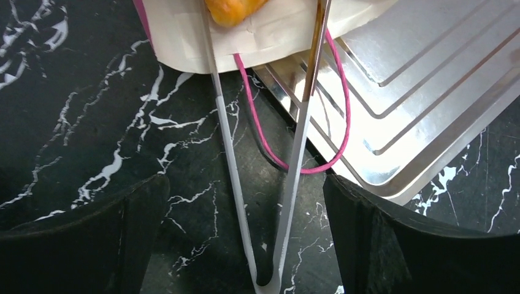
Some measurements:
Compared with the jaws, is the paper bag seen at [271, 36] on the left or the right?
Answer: right
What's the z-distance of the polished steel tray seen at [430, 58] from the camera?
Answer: around 25.1 cm
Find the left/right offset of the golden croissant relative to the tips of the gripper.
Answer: left by 1.0 cm
